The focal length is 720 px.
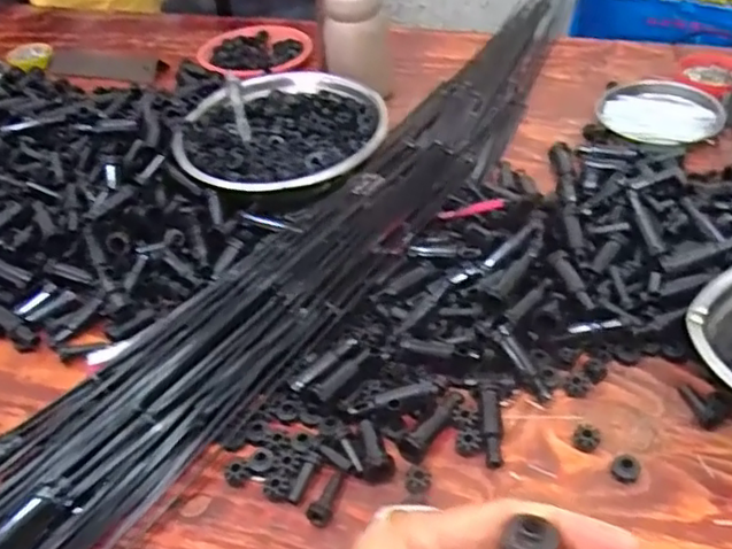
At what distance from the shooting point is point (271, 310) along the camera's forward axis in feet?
1.95

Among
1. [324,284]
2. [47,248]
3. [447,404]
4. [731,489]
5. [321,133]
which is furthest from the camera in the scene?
[321,133]

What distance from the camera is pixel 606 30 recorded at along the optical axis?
1.65 m

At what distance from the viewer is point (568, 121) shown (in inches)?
33.85

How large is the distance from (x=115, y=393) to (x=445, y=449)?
0.836ft

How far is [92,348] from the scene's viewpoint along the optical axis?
0.64 meters

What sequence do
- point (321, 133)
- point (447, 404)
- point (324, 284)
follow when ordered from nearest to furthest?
point (447, 404) → point (324, 284) → point (321, 133)

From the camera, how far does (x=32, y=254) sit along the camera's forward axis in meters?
0.71

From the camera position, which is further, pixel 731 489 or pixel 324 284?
pixel 324 284

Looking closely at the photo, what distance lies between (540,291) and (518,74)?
454mm

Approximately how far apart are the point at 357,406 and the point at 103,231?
334mm

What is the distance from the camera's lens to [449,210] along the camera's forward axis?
717mm

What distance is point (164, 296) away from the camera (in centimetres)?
68.0

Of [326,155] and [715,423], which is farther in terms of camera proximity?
[326,155]

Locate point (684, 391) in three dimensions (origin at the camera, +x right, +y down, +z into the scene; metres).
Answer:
(0.248, 0.091, 0.558)

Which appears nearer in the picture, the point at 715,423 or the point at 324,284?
the point at 715,423

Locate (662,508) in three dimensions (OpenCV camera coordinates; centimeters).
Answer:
(20.2, 15.9, 48.7)

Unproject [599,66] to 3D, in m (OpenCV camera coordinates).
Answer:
(0.315, -0.281, 0.973)

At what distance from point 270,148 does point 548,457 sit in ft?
1.47

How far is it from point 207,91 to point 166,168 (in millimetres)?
153

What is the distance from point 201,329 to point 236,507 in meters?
0.15

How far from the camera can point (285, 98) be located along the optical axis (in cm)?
91.4

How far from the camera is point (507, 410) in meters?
0.56
